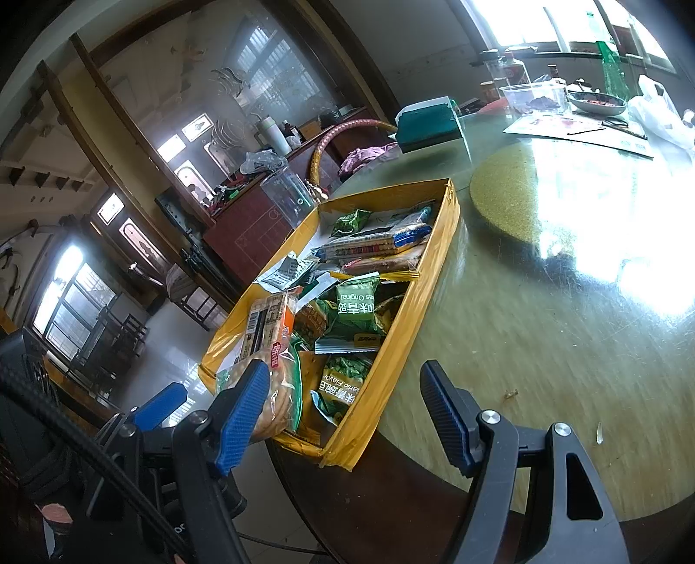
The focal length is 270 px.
<question>Tell me the distance from the camera to pixel 237,274. A rough figure will do. Tell me briefly.</question>
<answer>Approximately 1.25 m.</answer>
<question>depth check: pixel 528,249 vs pixel 394,71, which is farther
Tell me briefly.</question>
<answer>Pixel 394,71, it's more distant.</answer>
<question>How much more distant than pixel 530,330 is pixel 541,212? A rough figure will do. Tell me briefly.</question>
<answer>Pixel 541,212 sits 0.05 m further back.</answer>
<question>Camera distance of pixel 406,244? A rough figure will do. Tell me briefly.</question>
<answer>0.23 m from the camera.</answer>
